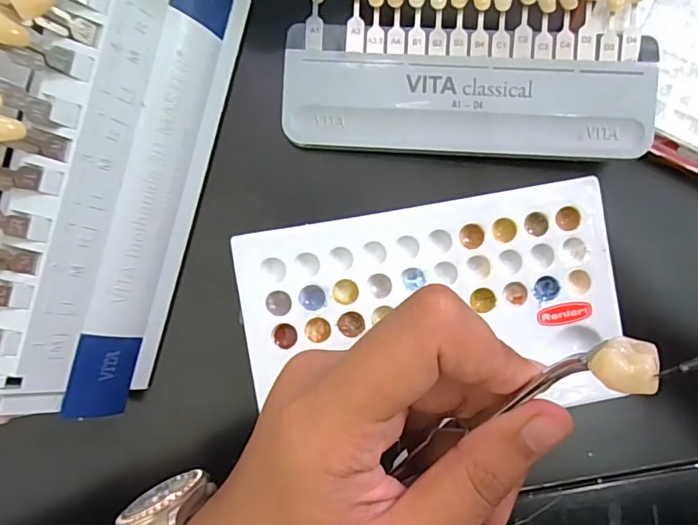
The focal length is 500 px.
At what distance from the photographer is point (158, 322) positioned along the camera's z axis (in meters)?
0.21

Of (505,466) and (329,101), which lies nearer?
(505,466)

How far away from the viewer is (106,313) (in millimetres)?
193

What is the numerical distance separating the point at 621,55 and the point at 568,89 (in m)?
0.03

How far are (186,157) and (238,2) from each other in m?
0.07

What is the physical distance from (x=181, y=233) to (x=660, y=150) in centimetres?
20.2

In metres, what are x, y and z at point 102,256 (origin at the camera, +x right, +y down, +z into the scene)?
(-0.088, -0.002, 0.189)

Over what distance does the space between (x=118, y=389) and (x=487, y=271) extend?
6.03 inches

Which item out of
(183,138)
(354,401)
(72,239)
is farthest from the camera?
(183,138)

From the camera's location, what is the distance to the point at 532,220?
0.20 metres

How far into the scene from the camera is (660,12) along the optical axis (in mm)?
198

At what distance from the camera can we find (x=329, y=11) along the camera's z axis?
212mm

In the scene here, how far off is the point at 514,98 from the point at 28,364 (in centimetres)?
20.1

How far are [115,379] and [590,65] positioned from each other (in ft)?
0.73

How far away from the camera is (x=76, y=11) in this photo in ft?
0.57

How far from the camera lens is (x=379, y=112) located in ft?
0.68

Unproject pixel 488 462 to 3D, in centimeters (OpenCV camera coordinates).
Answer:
(3.3, 4.8, 11.5)

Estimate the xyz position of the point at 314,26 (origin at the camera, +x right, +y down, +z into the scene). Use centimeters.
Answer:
(-1.3, -9.6, 21.2)

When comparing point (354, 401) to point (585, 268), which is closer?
point (354, 401)

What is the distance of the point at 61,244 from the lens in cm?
17.9

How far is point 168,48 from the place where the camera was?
0.19 metres

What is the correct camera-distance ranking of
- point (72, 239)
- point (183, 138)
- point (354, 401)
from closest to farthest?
point (354, 401) < point (72, 239) < point (183, 138)

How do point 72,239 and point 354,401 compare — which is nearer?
point 354,401
